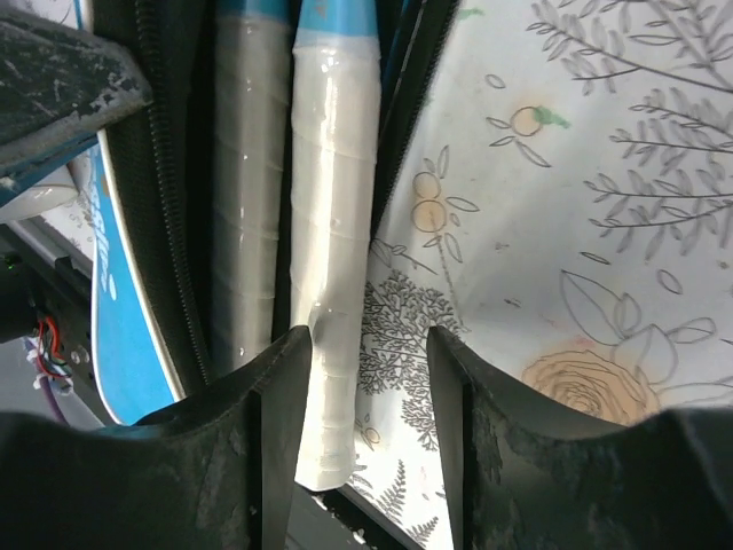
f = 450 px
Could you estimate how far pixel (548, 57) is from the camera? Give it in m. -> 0.117 m
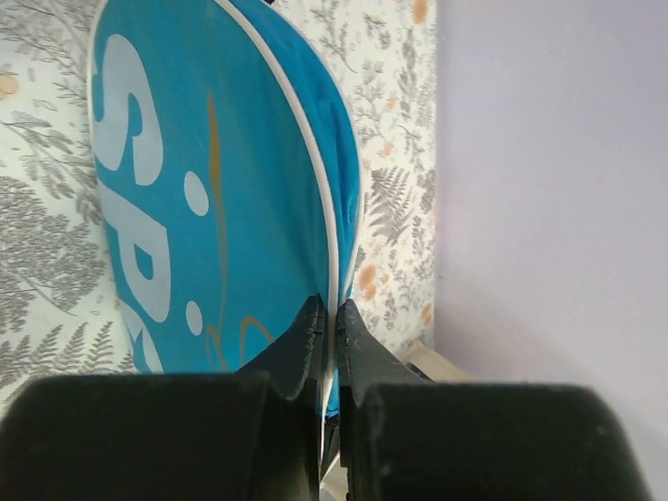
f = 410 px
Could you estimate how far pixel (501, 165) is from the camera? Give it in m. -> 0.564 m
